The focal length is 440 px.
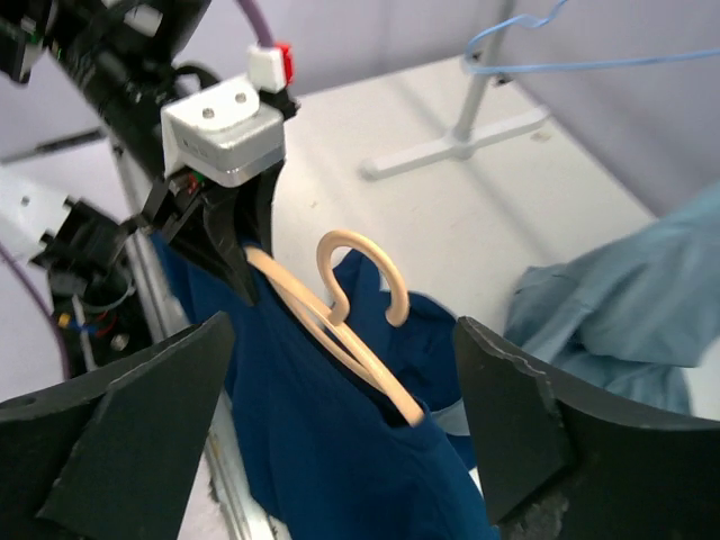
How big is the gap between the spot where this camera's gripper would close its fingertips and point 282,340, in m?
0.20

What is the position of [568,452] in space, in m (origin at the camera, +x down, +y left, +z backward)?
(0.030, -0.035, -0.073)

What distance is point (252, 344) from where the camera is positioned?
376mm

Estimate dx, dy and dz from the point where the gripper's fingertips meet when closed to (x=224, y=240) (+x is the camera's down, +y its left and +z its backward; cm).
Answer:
(-4.1, 8.4, -14.2)

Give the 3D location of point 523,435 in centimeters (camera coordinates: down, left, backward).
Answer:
(3.4, -3.4, -9.2)

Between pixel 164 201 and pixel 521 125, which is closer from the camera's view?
pixel 164 201

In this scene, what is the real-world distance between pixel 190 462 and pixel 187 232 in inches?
8.54

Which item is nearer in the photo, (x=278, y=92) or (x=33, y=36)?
(x=278, y=92)

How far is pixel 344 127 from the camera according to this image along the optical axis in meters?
0.78

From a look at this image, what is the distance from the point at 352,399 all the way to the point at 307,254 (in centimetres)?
34.3

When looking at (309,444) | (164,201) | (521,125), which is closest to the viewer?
(164,201)

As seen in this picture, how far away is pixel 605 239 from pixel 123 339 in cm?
69.8

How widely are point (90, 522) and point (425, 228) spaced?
0.62 m

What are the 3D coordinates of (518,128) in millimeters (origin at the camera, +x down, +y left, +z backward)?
(-264, -281, -782)

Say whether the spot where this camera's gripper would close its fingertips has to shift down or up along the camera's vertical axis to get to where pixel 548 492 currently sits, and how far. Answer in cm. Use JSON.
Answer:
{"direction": "down", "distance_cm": 2.3}

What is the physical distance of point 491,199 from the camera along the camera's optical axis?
70.6 centimetres

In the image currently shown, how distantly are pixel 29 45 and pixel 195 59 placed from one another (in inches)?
20.37

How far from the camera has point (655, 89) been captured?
0.65m

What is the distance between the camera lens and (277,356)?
36.0 centimetres

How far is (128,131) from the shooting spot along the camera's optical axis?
26.9 cm

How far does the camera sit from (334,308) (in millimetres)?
296

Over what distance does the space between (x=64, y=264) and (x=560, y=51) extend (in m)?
0.83

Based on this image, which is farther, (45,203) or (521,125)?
(521,125)

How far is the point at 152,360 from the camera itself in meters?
0.10

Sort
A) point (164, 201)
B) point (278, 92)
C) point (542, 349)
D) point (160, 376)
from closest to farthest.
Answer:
point (160, 376) < point (278, 92) < point (164, 201) < point (542, 349)

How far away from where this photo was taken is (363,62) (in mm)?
859

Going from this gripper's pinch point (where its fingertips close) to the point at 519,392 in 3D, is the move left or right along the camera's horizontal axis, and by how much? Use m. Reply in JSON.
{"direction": "right", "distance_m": 0.041}
